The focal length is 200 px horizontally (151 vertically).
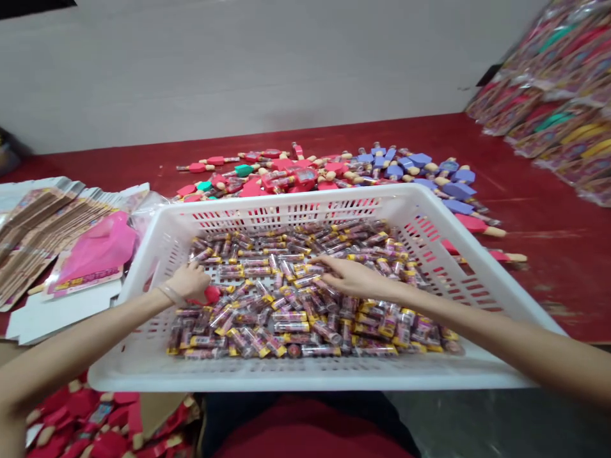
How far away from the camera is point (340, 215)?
1.871ft

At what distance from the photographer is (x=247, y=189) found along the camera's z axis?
1.987 feet

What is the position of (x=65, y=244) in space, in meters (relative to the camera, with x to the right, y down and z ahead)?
(-0.784, 0.069, 0.503)

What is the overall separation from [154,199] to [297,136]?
0.813 metres

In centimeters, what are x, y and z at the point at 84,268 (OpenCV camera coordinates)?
(-61.8, 14.9, 44.2)

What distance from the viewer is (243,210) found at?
0.474 meters

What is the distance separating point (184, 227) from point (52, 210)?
21.46 inches

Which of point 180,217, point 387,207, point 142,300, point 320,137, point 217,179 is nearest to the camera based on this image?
point 142,300

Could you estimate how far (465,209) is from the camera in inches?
27.12

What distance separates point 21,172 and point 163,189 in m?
0.966

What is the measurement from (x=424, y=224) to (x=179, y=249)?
0.579 m

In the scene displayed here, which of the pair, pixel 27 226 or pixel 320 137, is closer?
pixel 27 226

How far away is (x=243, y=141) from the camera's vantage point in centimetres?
101.7

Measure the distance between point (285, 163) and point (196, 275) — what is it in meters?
0.508

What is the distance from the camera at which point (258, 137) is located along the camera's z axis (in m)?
1.040

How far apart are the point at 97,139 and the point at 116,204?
2.856 ft

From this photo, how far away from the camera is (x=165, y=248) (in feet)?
1.328

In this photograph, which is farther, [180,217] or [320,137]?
[320,137]

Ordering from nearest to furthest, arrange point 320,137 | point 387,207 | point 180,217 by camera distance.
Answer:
1. point 180,217
2. point 387,207
3. point 320,137

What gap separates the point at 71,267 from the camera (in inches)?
17.44

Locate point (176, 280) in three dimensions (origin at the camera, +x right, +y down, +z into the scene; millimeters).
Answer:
(-228, 123, 315)

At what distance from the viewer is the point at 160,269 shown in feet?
1.224

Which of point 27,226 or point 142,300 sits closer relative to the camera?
point 142,300
